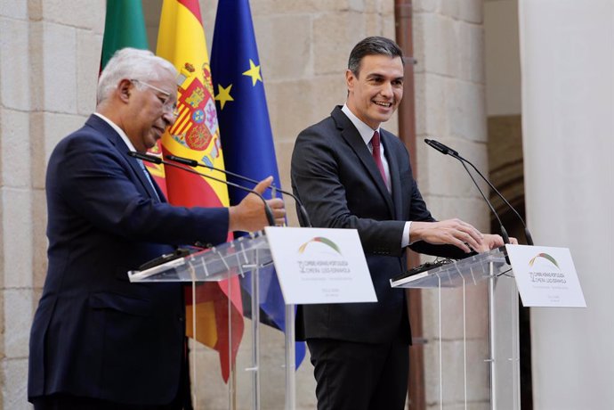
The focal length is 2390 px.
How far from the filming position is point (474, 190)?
514 inches

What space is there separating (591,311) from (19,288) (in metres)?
2.54

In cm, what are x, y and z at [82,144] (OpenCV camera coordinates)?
(-60, -16, 640)

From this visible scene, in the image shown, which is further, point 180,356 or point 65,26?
point 65,26

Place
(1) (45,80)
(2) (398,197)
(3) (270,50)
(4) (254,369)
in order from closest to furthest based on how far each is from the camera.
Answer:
(4) (254,369) < (2) (398,197) < (1) (45,80) < (3) (270,50)

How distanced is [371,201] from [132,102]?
1134 millimetres

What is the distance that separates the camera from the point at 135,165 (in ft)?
21.9

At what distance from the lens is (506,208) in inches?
724

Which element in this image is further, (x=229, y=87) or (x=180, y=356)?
(x=229, y=87)

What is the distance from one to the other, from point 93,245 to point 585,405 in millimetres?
4583

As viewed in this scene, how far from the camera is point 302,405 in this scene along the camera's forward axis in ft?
39.7

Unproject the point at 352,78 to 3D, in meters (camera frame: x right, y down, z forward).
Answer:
(0.15, -0.41, 7.82)

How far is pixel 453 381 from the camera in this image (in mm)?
7324

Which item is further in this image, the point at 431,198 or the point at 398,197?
the point at 431,198

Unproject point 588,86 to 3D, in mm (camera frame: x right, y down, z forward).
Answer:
(1244, -521, 10554)

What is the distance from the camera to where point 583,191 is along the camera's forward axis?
10.6 m

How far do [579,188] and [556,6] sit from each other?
856 millimetres

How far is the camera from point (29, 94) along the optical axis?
961 cm

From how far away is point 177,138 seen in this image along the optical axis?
10309mm

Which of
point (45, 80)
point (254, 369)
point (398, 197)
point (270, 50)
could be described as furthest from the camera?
point (270, 50)

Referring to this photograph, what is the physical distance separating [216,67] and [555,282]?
4.26 meters

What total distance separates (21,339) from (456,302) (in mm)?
2745

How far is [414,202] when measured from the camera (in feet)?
26.7
